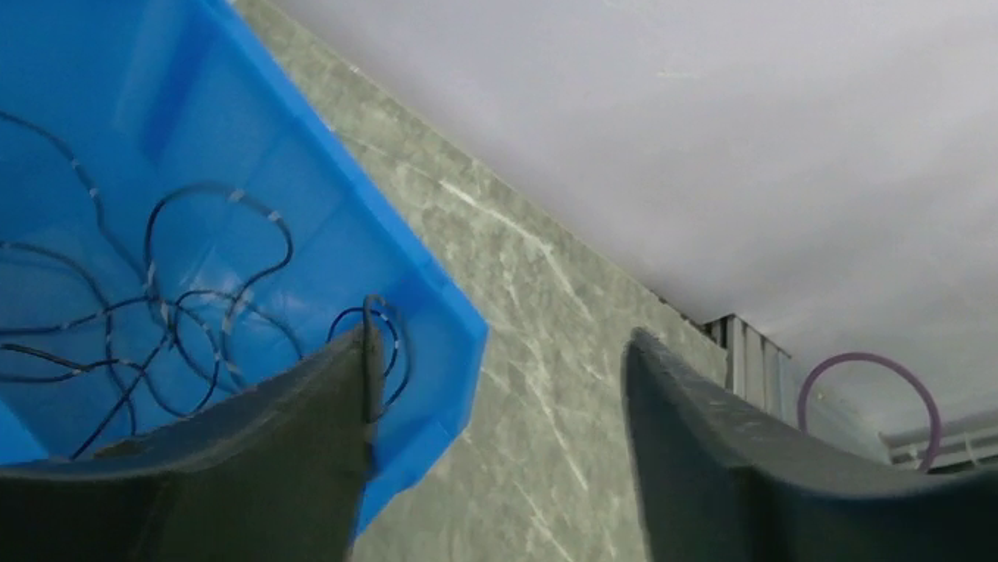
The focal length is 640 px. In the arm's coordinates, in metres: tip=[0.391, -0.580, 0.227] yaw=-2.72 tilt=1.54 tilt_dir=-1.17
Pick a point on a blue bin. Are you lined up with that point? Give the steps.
Blue bin: at (112, 119)
Going straight down, the gripper lands at: (247, 514)
Gap right in the picture ≈ -0.112 m
Gap up in the picture ≈ 0.141 m
Picture right, in the arm's axes = (cos(yaw), sin(yaw)) = (cos(-2.72), sin(-2.72)) = (-0.912, -0.409)
Picture up, in the arm's axes = (-sin(yaw), cos(yaw)) = (0.409, -0.912)
Move = gap right × picture right + gap up × picture up = -0.112 × (-0.912, -0.409) + 0.141 × (0.409, -0.912) = (0.160, -0.083) m
Target = tip + move = (0.391, -0.580) + (0.160, -0.083) = (0.551, -0.663) m
Length of the move = √(0.160² + (-0.083)²) = 0.180 m
Lined up (within 0.02 m)? 0.180 ≥ 0.02, so no
